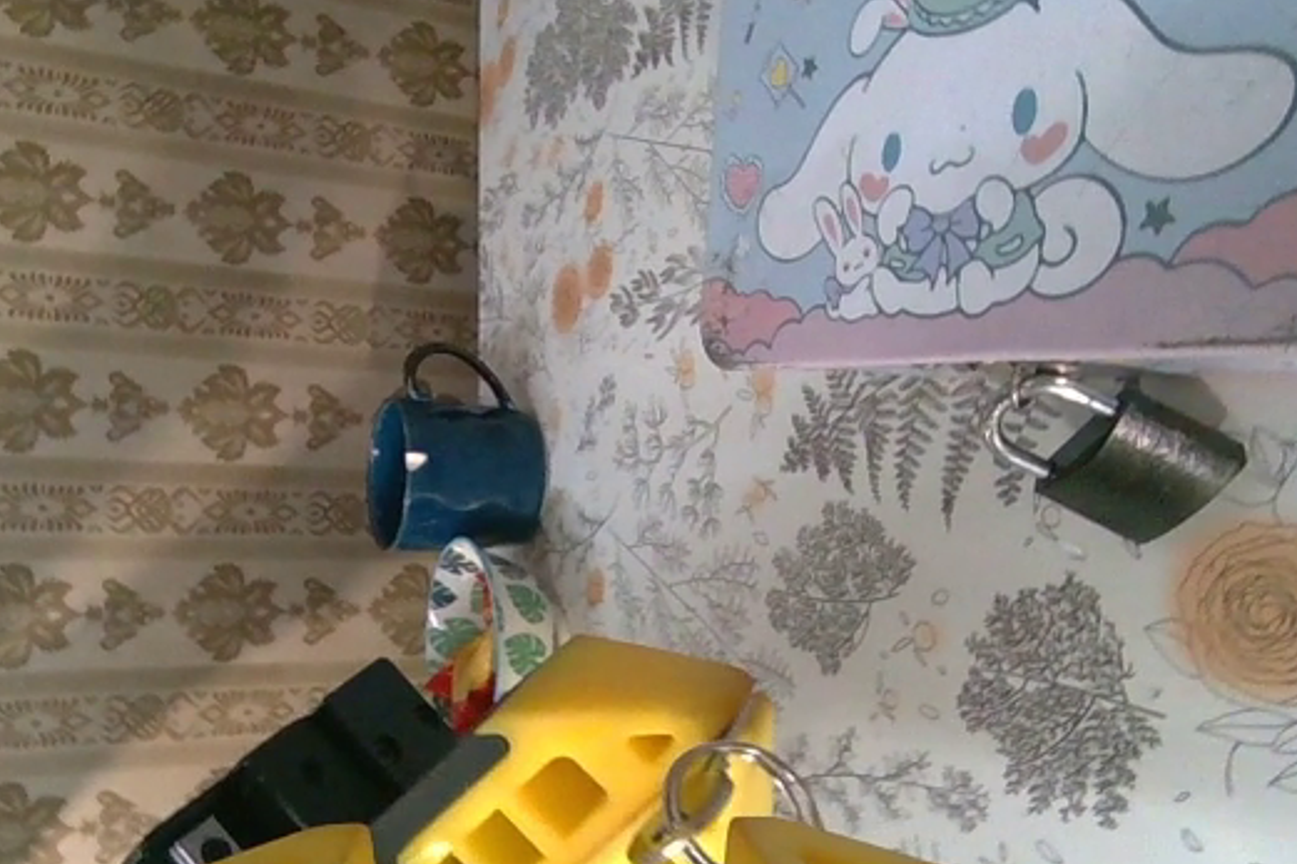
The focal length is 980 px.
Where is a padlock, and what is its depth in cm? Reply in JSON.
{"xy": [1138, 466], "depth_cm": 21.0}
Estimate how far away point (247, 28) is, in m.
0.71
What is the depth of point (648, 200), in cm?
45.9
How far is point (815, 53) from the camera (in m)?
0.23
